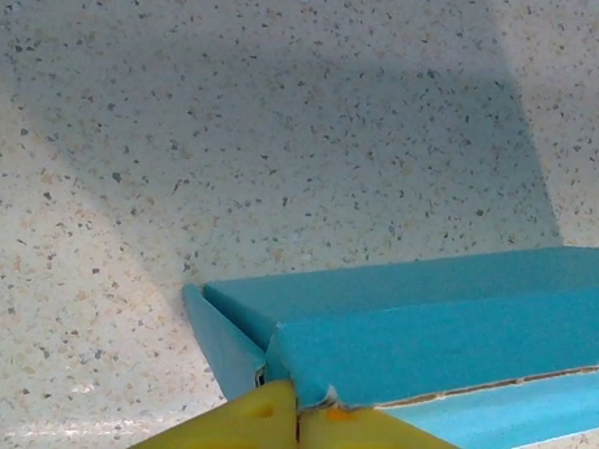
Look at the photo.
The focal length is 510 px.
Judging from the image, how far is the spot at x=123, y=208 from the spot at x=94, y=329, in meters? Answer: Somewhere around 0.052 meters.
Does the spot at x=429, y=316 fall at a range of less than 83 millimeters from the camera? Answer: No.
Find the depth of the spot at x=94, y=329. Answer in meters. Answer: I'd estimate 0.209 meters.
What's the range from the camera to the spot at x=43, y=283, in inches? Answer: 8.0 inches or so.
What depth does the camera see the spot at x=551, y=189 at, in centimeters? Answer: Roughly 27.5 centimeters from the viewpoint.
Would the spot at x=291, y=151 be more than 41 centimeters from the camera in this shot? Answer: No.
